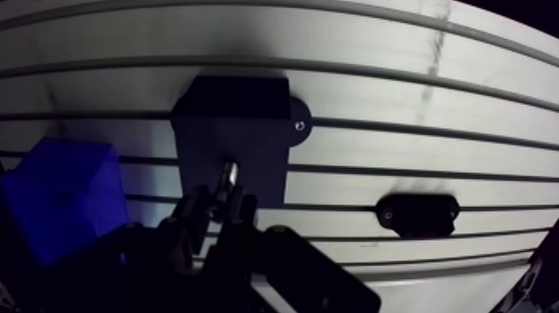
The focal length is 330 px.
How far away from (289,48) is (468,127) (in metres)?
0.189

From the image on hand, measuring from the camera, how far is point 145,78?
0.249m

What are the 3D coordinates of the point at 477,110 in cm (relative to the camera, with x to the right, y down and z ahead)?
(18.9, -4.5, 26.8)

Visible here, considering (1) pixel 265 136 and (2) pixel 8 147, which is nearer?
(1) pixel 265 136

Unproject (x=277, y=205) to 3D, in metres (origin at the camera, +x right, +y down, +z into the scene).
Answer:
(-0.001, 0.036, 0.235)

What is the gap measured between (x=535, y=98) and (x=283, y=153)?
28.7 cm

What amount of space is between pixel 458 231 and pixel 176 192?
346 millimetres

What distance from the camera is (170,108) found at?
0.267 m

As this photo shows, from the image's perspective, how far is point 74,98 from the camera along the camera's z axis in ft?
0.834

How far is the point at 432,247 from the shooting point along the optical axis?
0.382 metres

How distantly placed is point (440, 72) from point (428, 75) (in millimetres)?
12

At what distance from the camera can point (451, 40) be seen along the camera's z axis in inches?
9.11

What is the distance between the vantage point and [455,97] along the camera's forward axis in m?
0.262

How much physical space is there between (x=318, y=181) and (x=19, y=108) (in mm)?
321

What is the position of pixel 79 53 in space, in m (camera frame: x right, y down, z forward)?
(-0.171, -0.090, 0.230)

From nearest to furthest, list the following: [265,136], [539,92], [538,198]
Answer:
[265,136] < [539,92] < [538,198]

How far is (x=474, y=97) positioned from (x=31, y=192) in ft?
1.449

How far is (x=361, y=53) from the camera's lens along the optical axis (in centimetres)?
24.1

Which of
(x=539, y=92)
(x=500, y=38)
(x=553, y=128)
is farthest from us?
(x=553, y=128)

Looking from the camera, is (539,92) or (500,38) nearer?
(500,38)

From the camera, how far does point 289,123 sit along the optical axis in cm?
19.8

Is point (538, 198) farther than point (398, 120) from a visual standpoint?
Yes

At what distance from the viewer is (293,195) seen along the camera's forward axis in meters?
0.324
